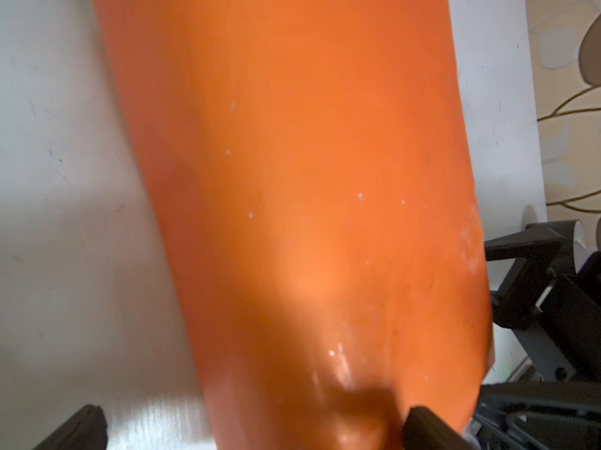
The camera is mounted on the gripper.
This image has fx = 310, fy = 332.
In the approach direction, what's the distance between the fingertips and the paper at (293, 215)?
1.1 cm

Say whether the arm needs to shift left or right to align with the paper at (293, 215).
Right

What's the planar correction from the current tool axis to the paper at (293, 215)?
Right: 1.0 cm, then up: 6.1 cm

